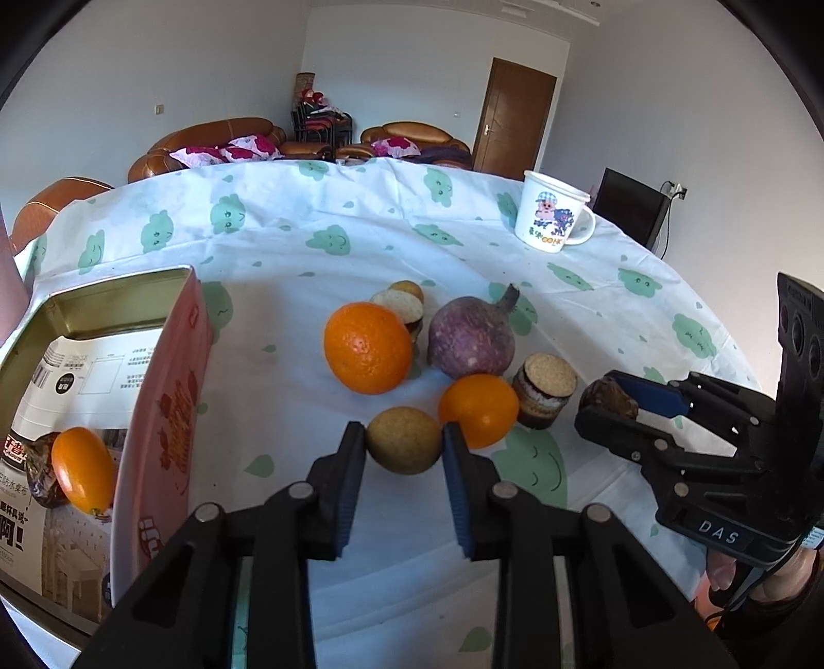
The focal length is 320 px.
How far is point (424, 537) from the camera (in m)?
0.113
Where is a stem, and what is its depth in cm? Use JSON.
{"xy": [510, 298], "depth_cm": 16.1}
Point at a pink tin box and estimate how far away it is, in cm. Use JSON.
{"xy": [170, 412], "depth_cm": 10.5}
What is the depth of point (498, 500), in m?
0.073
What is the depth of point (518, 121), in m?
3.147
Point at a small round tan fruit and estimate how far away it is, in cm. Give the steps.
Position in the image: (404, 440)
Edge pixels: (404, 406), (404, 474)
Span in pixels = 474 − 406 = 68 px
Physical span ≈ 2.5 cm
Distance = focal length × physical span ÷ span in pixels = 320 × 2.5 ÷ 68 = 11.8 cm
